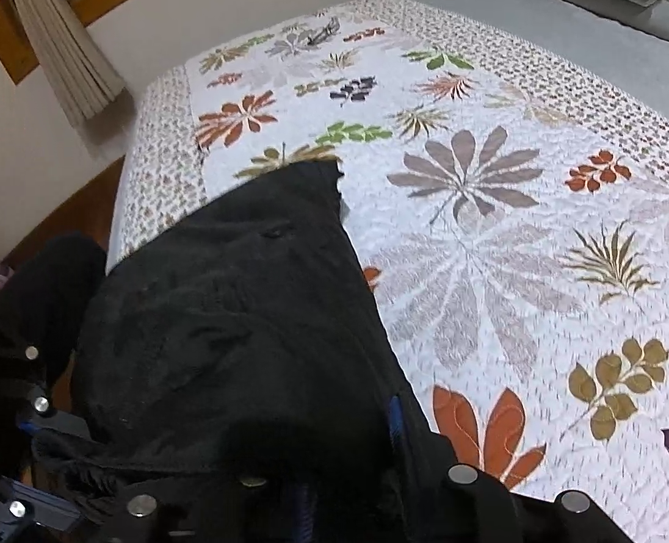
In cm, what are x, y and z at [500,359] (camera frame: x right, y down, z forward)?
(11.5, 6.0, 23.8)

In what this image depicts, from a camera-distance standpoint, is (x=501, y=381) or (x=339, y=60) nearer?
(x=501, y=381)

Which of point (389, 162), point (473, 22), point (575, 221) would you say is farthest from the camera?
point (473, 22)

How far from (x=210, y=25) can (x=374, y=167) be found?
4.432ft

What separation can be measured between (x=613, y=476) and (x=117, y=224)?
0.67 m

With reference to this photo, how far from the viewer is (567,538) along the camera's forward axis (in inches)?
1.87

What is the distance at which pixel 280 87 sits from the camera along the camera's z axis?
0.62 meters

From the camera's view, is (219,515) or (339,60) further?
(339,60)

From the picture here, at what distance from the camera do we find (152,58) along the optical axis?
49.22 inches

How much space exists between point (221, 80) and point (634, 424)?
86.9cm

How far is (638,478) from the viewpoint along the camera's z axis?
0.498 feet

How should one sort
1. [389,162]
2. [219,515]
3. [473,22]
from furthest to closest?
[473,22], [389,162], [219,515]

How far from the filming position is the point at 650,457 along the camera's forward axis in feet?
0.51

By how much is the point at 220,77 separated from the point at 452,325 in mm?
742

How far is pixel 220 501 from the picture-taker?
0.07 m

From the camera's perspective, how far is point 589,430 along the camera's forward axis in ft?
0.61

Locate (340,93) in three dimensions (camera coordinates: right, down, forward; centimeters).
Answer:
(0.7, -28.9, 55.9)

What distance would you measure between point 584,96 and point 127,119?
1675mm

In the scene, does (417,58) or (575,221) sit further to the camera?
(417,58)

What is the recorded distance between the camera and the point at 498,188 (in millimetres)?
361

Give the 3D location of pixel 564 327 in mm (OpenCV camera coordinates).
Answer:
(171, 39, 238)

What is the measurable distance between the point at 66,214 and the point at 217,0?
124.2cm

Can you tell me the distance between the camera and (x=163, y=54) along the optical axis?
1257 millimetres
